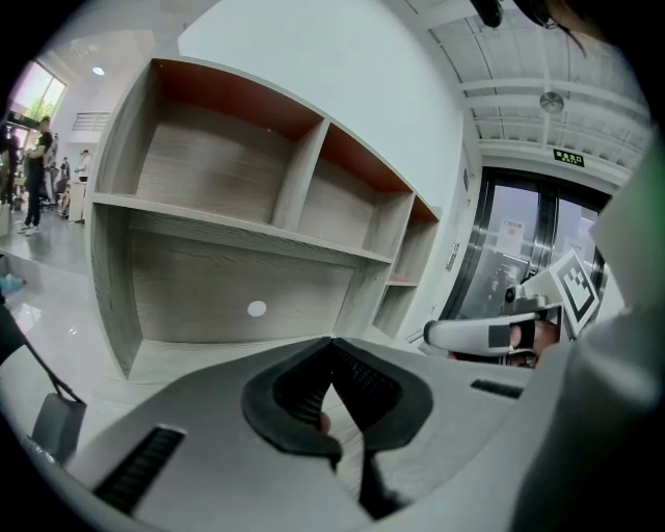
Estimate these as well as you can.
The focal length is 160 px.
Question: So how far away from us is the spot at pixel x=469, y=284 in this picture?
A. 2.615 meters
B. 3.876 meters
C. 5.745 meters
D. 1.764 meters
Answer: D.

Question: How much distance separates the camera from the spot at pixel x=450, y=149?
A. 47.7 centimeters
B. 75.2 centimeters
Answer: B.

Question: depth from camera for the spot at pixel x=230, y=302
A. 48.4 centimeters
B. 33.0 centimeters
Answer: B.

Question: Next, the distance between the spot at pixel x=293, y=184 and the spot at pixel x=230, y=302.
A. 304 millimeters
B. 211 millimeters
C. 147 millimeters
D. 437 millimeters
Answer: A.

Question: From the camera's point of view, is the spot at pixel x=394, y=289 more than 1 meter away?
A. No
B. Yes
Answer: A.

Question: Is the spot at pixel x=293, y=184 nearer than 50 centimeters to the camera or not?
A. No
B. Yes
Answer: B.

